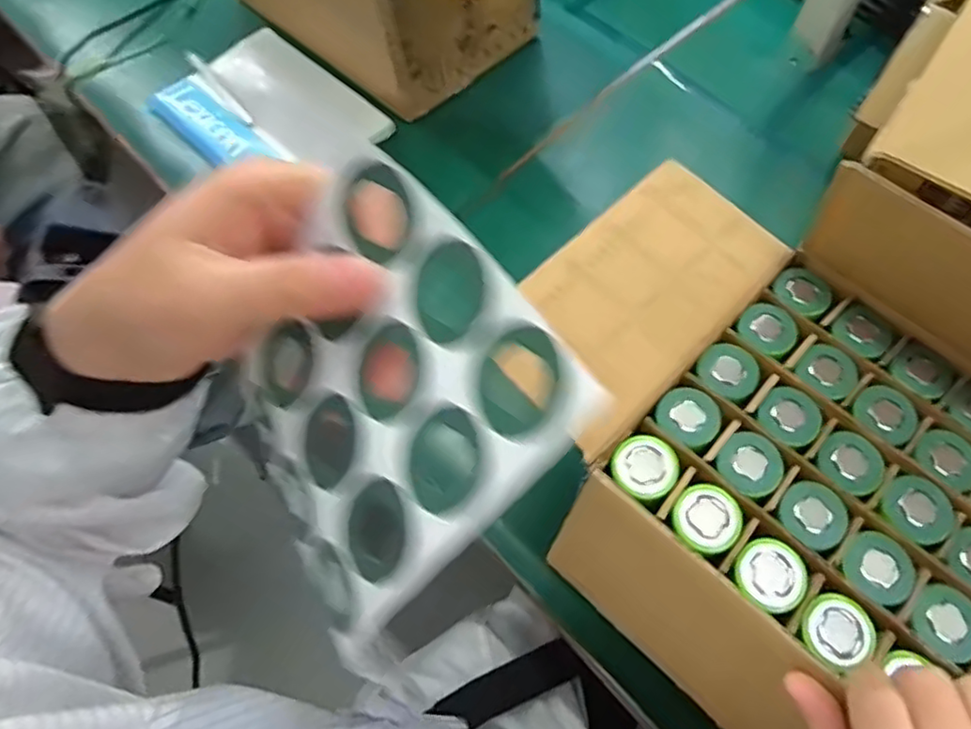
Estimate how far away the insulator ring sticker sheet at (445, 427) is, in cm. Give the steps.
Endpoints: (313, 581), (561, 340)
Real size ≈ 10.6 cm
Apparent size = sqrt((561 - 313)^2 + (581 - 340)^2) = 346 px
Focal length ≈ 640 px
Depth = focal length * real size / apparent size = 640 * 10.6 / 346 = 19.6 cm
